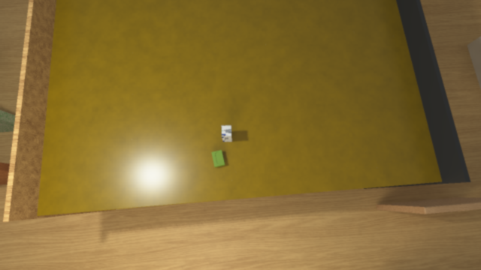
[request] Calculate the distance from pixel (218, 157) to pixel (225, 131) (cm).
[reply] about 13.9 centimetres
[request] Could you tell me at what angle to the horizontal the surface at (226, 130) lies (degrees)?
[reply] about 0°
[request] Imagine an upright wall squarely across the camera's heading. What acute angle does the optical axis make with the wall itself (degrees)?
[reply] about 13°
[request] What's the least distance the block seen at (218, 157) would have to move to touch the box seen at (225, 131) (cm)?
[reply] about 4.3 centimetres
